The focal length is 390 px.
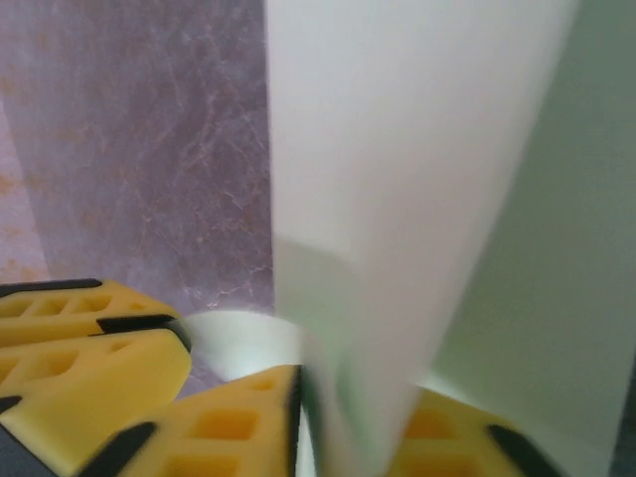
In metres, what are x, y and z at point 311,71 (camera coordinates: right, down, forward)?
(-0.003, -0.044, 0.104)

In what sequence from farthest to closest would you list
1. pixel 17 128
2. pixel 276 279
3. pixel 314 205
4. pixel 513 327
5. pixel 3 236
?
pixel 3 236 → pixel 17 128 → pixel 276 279 → pixel 314 205 → pixel 513 327

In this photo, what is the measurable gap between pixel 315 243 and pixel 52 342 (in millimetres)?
75

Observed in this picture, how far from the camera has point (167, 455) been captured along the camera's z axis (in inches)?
2.20

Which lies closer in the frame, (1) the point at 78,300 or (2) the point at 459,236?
(2) the point at 459,236

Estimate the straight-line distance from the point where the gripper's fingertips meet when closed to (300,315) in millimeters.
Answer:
38

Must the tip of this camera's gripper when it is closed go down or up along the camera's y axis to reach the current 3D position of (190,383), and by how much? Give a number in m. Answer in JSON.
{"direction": "down", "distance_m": 0.051}

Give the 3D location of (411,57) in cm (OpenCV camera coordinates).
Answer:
(1.9, -3.8, 8.2)

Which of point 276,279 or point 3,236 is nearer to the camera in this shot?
point 276,279

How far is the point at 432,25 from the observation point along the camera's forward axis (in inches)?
3.06

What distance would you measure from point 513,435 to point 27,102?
1.652ft

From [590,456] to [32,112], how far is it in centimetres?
49.9

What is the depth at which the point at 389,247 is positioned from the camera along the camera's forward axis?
0.096 m

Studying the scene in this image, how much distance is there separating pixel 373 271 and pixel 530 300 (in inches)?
1.48

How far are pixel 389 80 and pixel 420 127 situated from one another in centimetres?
1.4

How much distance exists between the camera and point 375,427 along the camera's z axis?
0.212 feet

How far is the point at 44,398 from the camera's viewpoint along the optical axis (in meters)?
0.083

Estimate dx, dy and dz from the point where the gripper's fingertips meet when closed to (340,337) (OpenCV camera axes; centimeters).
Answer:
(0.5, -0.5, 2.3)

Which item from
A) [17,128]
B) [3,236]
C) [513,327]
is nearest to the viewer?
[513,327]

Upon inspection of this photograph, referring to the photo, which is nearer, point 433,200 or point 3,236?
point 433,200

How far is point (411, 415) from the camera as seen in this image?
0.070 metres

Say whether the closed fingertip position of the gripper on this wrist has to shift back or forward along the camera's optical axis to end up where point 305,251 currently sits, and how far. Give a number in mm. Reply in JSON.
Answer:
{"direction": "forward", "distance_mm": 27}

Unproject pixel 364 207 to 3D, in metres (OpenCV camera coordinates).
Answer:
(0.011, -0.007, 0.099)

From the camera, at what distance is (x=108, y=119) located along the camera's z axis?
229mm

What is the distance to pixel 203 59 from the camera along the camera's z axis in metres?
0.141

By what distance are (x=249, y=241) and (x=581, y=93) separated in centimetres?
11.1

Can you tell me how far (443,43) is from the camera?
0.253 ft
